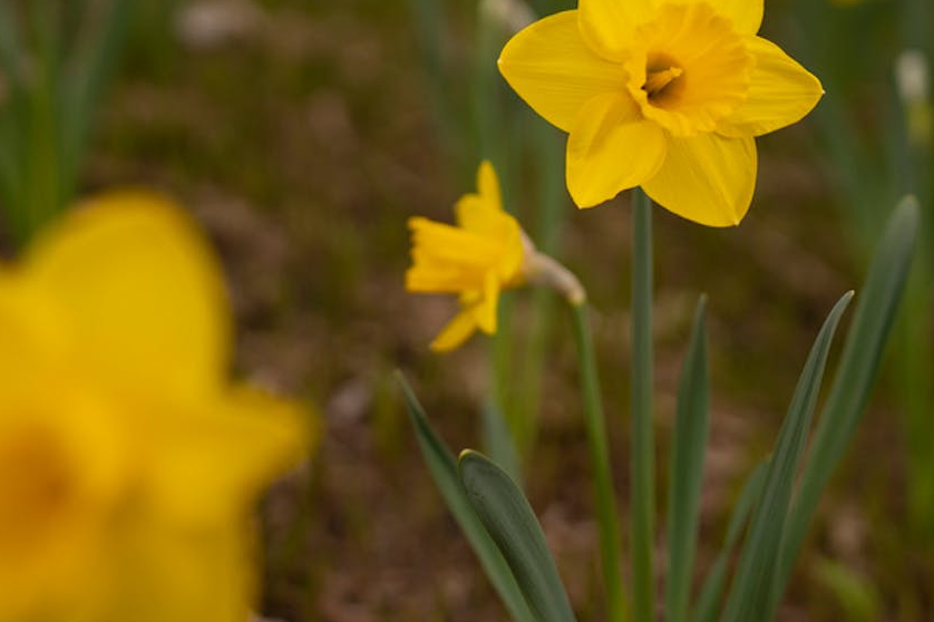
Question: I need the width of the daffodil petal near column 137, row 292. Tell me briefly.
Answer: My estimate is 2.9cm.

Question: Let me know the depth of the daffodil petal near column 137, row 292. Tell me briefly.
Answer: The camera is 22.5cm from the daffodil petal near column 137, row 292.

